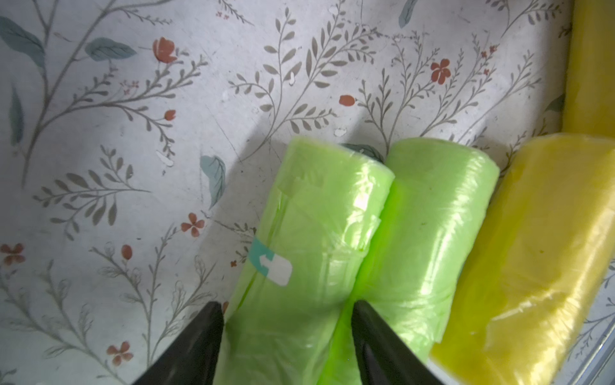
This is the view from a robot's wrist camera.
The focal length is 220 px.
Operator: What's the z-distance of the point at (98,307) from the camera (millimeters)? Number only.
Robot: 115
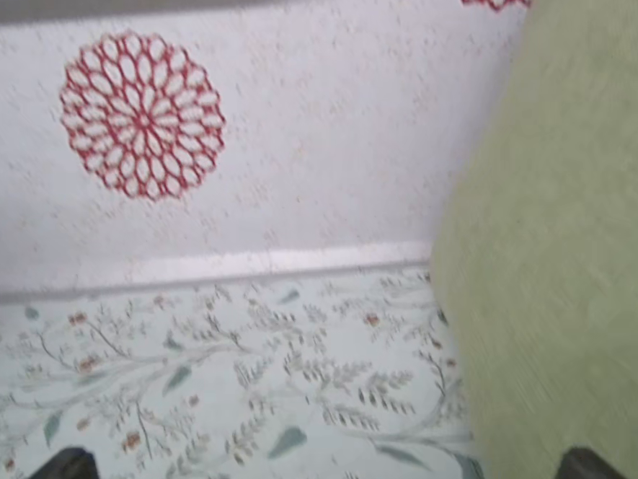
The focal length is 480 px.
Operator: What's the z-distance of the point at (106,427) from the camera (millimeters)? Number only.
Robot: 388
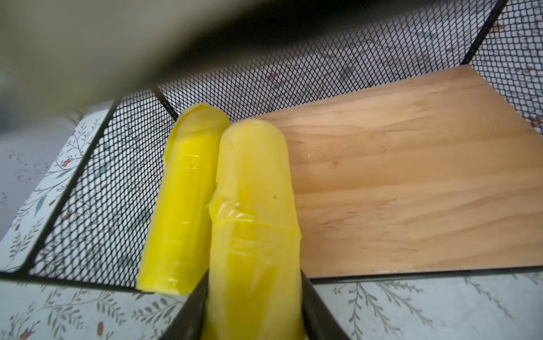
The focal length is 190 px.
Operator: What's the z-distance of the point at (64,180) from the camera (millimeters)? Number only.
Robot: 273
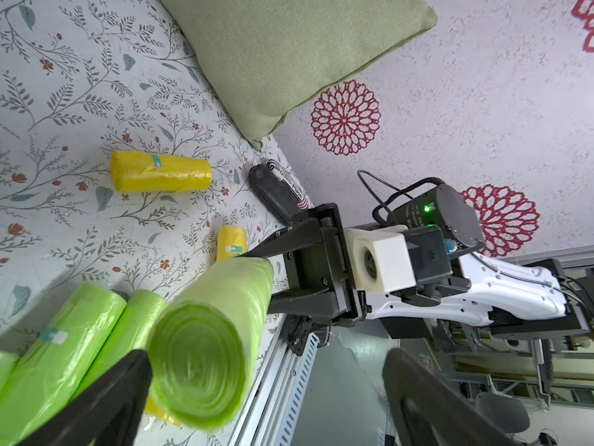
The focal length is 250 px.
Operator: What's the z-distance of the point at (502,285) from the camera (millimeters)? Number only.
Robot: 328
